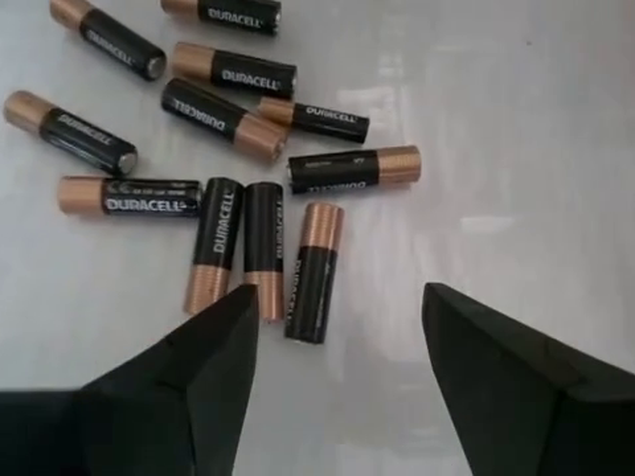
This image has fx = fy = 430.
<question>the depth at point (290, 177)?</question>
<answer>15.5 cm</answer>
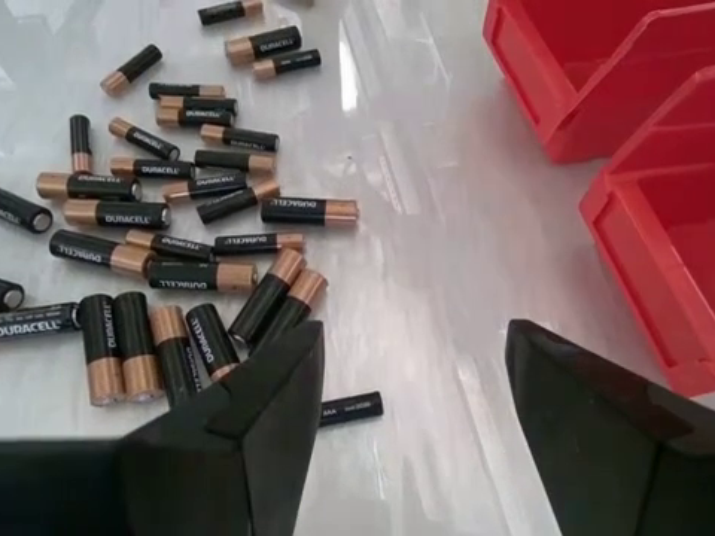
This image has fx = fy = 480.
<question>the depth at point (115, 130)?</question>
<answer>27.3 cm</answer>
